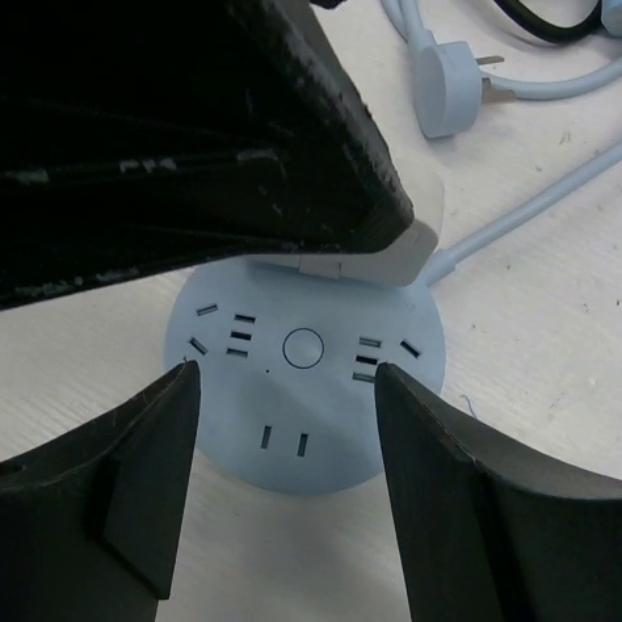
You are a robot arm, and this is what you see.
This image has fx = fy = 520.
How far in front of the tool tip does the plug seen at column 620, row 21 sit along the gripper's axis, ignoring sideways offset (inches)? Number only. 6.4
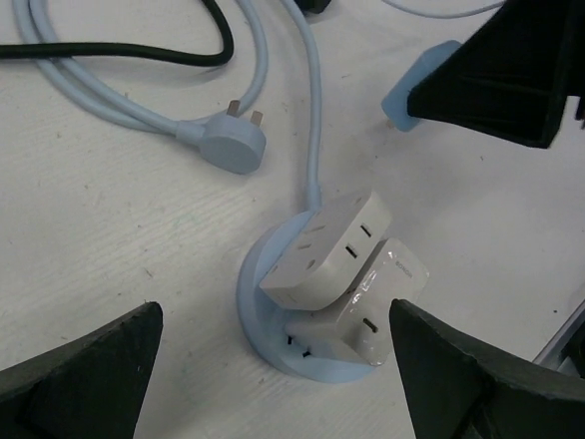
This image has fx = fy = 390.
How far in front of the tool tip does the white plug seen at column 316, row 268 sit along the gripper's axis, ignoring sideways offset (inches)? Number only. 0.6
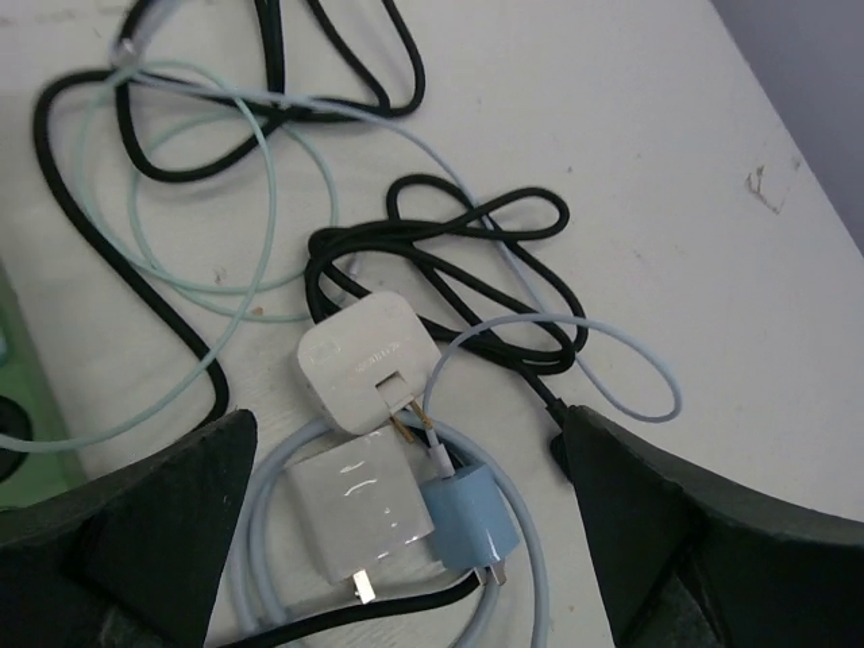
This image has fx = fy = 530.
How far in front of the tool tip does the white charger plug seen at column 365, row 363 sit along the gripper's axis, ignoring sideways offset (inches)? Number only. 3.0
